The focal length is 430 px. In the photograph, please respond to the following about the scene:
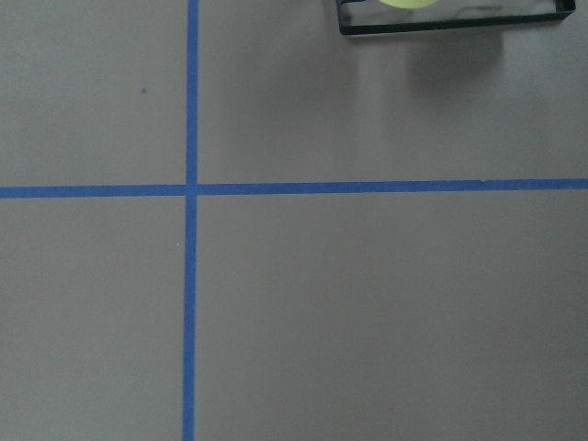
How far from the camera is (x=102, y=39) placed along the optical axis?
0.39 metres

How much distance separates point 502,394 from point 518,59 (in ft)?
1.03

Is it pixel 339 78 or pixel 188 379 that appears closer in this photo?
pixel 188 379

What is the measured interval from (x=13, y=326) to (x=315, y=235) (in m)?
0.28

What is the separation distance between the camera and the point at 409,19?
405 millimetres

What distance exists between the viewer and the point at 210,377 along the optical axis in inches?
14.74

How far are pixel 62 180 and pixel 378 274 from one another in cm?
29.7

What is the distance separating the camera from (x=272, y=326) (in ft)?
1.25

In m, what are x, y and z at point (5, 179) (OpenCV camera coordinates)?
(-0.257, -0.038, 0.380)

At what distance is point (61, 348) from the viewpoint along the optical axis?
371mm

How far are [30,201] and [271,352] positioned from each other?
253mm

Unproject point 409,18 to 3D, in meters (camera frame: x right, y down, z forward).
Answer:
(0.109, -0.193, 0.405)

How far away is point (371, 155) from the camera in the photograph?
1.298ft

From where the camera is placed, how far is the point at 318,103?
0.40m

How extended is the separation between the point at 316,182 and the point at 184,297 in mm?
157

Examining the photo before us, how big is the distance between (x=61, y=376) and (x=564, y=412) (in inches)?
17.73

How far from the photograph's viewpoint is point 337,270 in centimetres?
38.6

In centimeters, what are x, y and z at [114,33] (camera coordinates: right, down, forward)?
(-16.6, -17.5, 39.4)

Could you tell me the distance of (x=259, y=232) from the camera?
0.39 m
